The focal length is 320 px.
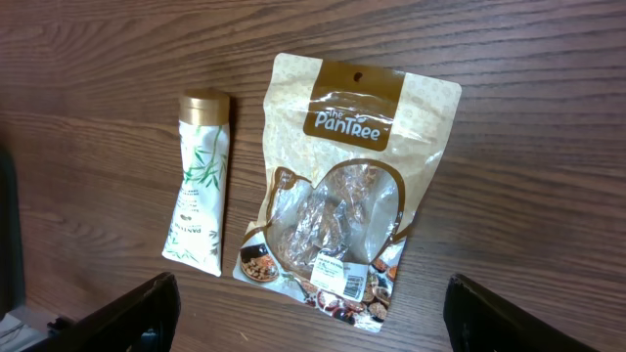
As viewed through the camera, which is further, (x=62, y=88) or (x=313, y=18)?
(x=62, y=88)

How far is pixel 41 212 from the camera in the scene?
53.0cm

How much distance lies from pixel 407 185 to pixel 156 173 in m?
0.307

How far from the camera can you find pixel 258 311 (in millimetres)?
371

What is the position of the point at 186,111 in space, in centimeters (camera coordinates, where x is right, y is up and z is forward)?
(-11.6, 5.9, 29.7)

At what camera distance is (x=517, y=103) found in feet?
0.752

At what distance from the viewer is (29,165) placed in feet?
1.698

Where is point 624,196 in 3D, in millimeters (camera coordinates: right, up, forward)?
(214, -15, 214)

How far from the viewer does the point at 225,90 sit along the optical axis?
0.332 m

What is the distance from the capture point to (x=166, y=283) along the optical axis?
0.087 metres

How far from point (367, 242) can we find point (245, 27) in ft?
0.772

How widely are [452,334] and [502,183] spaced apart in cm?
19.0

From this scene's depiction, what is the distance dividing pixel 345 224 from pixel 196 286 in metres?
0.240

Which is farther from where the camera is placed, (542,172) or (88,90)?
(88,90)

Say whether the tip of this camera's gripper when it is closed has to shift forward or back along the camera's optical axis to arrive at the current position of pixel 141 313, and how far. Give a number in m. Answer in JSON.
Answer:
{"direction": "back", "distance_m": 0.020}

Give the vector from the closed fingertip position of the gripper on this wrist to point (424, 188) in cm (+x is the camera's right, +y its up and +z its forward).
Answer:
(9.4, 2.4, 16.4)

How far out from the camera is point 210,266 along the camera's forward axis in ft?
1.206

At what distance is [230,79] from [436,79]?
7.87 inches

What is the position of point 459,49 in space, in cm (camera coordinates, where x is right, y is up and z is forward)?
(11.3, 9.5, 23.8)

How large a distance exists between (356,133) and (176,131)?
8.85 inches

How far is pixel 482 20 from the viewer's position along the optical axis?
0.751 feet

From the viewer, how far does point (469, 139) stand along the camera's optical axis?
0.247 meters

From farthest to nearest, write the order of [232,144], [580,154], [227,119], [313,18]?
[232,144]
[227,119]
[313,18]
[580,154]

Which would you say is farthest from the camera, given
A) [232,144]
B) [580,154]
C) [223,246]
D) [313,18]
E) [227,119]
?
[223,246]

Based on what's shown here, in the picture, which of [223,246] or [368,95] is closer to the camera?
[368,95]

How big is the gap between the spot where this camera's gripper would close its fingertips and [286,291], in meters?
0.236

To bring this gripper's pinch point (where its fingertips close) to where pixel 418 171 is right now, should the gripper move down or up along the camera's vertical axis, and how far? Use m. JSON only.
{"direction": "up", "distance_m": 0.037}
